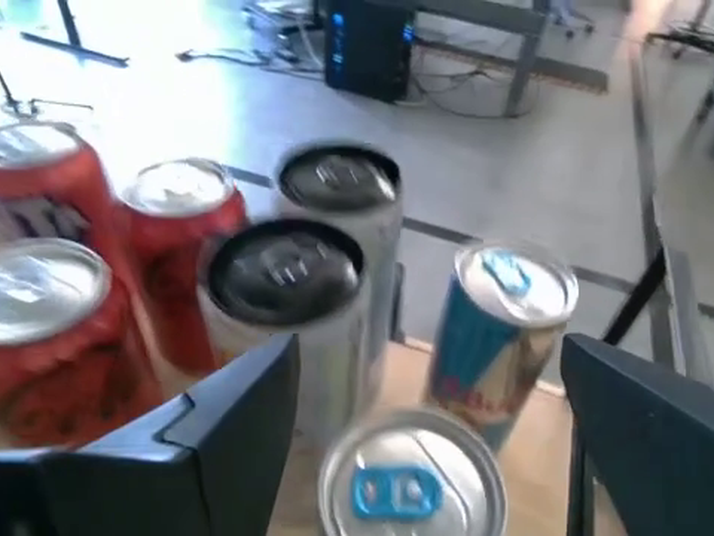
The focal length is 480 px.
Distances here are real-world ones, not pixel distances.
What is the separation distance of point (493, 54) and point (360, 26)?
3.106 ft

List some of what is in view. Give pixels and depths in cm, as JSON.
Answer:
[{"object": "blue-and-silver can", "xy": [509, 304], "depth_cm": 18.6}]

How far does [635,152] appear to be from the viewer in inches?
105.63

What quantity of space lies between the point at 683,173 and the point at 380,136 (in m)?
1.715

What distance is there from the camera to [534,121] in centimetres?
286.6

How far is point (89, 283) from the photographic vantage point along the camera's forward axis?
199 millimetres

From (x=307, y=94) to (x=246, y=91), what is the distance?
13.71 inches

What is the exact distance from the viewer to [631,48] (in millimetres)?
4014

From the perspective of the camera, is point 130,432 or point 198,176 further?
point 198,176

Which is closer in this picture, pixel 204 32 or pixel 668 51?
pixel 204 32

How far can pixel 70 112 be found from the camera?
2528mm

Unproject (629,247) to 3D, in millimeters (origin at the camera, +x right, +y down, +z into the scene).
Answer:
(1186, -87, 1997)

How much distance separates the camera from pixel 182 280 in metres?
0.253

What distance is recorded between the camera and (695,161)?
2666 mm

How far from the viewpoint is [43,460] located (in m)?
0.038

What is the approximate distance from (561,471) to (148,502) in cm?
28.6

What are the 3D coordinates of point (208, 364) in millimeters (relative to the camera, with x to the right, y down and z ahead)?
(-89, 58, 301)

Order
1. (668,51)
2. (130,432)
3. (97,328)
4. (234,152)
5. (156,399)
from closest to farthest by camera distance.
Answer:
(130,432)
(97,328)
(156,399)
(234,152)
(668,51)
